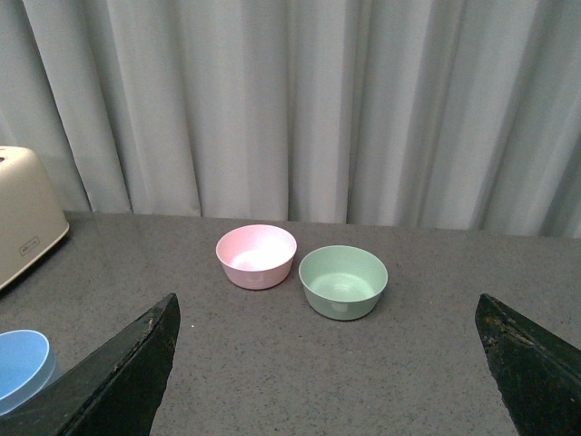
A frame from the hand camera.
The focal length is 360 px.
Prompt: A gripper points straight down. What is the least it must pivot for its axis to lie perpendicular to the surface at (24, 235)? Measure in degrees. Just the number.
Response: 90

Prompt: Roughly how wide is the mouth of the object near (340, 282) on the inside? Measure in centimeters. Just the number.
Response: 11.0

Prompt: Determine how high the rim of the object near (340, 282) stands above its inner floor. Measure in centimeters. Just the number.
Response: 4.3

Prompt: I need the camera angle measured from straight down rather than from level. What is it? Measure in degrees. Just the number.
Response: 61

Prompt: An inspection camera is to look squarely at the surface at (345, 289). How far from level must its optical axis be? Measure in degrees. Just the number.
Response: 82

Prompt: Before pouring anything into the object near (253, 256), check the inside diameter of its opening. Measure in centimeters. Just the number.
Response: 11.8

